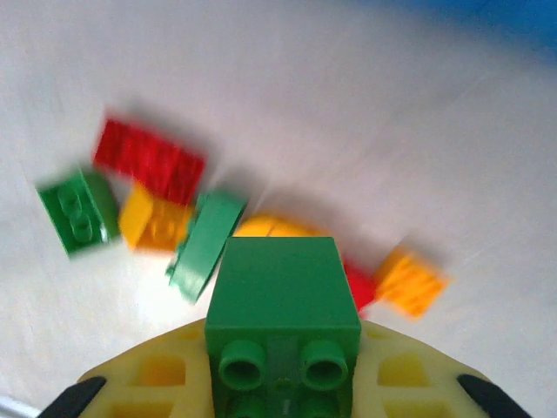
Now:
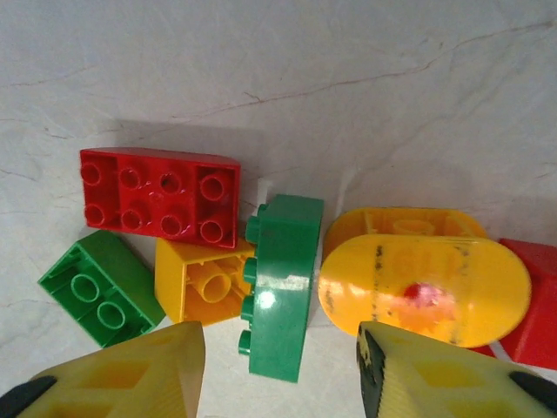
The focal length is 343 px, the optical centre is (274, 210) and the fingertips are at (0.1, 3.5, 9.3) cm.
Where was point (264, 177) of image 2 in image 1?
[220, 167]
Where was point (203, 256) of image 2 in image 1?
[164, 207]
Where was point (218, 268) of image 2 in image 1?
[170, 219]
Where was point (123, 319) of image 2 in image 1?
[90, 233]
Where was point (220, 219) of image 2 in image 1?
[183, 188]
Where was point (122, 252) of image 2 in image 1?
[102, 188]
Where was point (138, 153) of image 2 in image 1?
[145, 132]
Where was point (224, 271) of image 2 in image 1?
[174, 222]
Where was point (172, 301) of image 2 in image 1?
[132, 230]
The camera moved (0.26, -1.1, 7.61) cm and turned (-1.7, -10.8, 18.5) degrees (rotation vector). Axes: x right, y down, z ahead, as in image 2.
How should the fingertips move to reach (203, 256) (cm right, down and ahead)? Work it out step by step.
Same point in image 1: (164, 207)
Lens distortion: small
Corrected for the turn = (164, 207) rotated by (1.7, 10.8, -18.5) degrees = (234, 221)
Shift in y = 221 − 256 = -35 px
Pixels from centre = 221 − 210 = 11 px
Depth = (focal length × move down − pixels from centre × move ahead) ÷ shift = (343 × (-1.1) − 11 × 7.61) ÷ (-35) = (-377.3 − 83.71) ÷ (-35) = -461.01 ÷ (-35) = 13.2 cm
Right of the camera = (x − centre x) × depth ÷ focal length = (203 − 274) × 13.2 ÷ 343 = -2.7 cm
Down from the camera = (y − centre y) × depth ÷ focal length = (256 − 210) × 13.2 ÷ 343 = 1.8 cm
From the fingertips = (right, down, depth) − fingertips = (-2.7, 1.8, 13.2) − (0.1, 3.5, 9.3) = (-2.8, -1.7, 3.9) cm
If I closed now, would that point be between the fingertips? no
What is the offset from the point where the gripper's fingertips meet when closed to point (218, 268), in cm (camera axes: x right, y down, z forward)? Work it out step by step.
Same point in image 1: (170, 219)
Lens distortion: small
Corrected for the turn = (170, 219) rotated by (1.7, 10.8, -18.5) degrees = (243, 230)
Shift in y = 230 − 268 = -38 px
Pixels from centre = 230 − 210 = 20 px
Depth = (focal length × move down − pixels from centre × move ahead) ÷ shift = (343 × (-1.1) − 20 × 7.61) ÷ (-38) = (-377.3 − 152.2) ÷ (-38) = -529.5 ÷ (-38) = 13.9 cm
Right of the camera = (x − centre x) × depth ÷ focal length = (218 − 274) × 13.9 ÷ 343 = -2.3 cm
Down from the camera = (y − centre y) × depth ÷ focal length = (268 − 210) × 13.9 ÷ 343 = 2.4 cm
From the fingertips = (right, down, depth) − fingertips = (-2.3, 2.4, 13.9) − (0.1, 3.5, 9.3) = (-2.4, -1.1, 4.6) cm
If I closed now, would that point be between the fingertips? no
